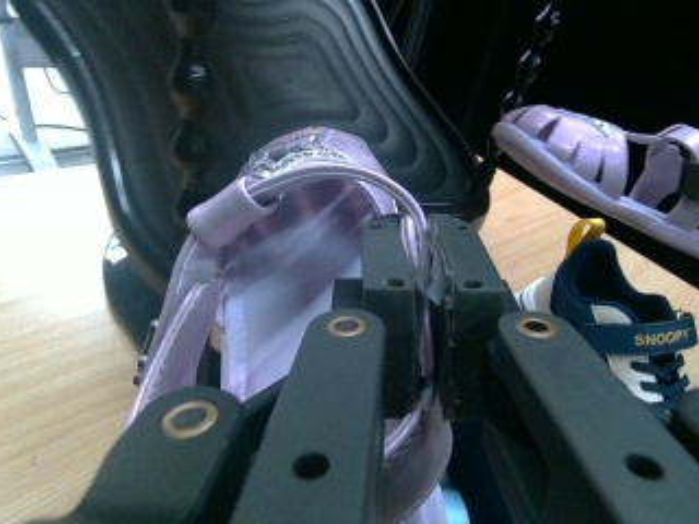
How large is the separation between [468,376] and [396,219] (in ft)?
0.156

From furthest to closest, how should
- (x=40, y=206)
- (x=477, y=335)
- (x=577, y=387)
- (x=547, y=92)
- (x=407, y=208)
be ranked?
1. (x=547, y=92)
2. (x=40, y=206)
3. (x=407, y=208)
4. (x=477, y=335)
5. (x=577, y=387)

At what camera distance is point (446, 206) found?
13.53 inches

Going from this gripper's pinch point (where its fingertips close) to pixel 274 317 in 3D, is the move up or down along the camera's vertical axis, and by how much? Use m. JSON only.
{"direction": "down", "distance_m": 0.019}

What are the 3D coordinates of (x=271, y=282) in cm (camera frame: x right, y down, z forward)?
(-2.0, 0.6, 12.9)

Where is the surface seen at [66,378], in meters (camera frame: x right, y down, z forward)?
(-0.173, 0.072, 0.302)

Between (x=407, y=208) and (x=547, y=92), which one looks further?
(x=547, y=92)

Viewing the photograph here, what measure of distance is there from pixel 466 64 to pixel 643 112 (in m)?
0.575

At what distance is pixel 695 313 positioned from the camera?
493 mm

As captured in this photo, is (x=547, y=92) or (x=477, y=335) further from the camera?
(x=547, y=92)

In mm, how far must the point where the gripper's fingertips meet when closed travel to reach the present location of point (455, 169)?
296

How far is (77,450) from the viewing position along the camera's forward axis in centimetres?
26.9

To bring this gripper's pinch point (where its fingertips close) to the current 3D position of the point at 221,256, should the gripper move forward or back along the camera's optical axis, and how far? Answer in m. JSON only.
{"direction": "forward", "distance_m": 0.022}

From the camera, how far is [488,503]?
225 mm

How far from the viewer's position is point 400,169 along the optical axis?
0.356m

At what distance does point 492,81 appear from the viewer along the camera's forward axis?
1.500m

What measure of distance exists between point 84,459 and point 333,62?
31.5cm

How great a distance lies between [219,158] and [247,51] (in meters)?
0.100

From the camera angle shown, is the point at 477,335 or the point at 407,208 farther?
the point at 407,208

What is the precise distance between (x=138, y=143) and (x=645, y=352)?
13.12 inches

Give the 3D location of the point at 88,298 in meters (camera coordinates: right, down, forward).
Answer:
(-0.187, 0.026, 0.355)

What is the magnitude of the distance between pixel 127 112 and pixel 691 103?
1.343 metres

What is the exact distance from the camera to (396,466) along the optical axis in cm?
9.3

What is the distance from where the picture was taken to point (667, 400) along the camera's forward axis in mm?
299

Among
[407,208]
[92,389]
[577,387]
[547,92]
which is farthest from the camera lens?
[547,92]

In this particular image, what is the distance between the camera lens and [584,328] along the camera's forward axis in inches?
12.62

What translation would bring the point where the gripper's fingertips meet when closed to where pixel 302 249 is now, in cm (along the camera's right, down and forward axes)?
(-2.6, 0.1, 2.7)
